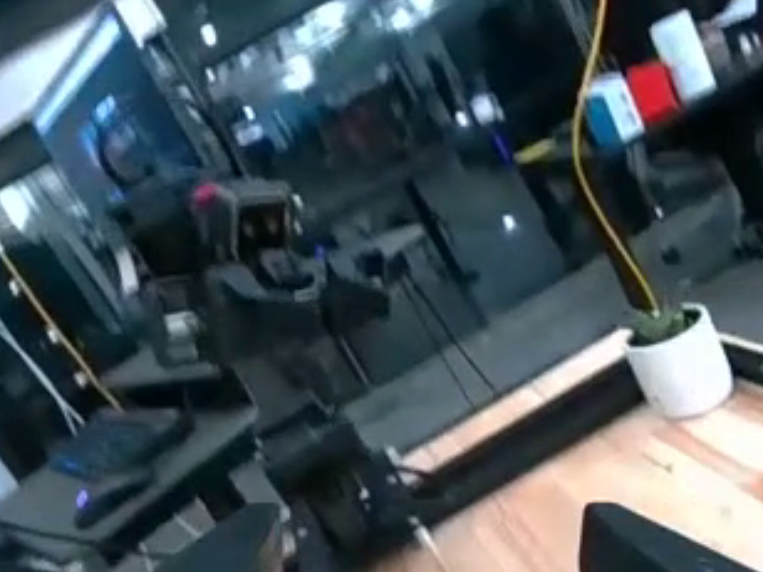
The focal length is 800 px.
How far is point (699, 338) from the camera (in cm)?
66.7
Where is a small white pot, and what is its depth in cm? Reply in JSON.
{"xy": [682, 367], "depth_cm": 67.2}
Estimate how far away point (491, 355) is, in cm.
357.3
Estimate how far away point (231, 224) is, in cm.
54.3
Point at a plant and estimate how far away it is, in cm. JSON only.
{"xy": [665, 323], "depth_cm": 68.6}
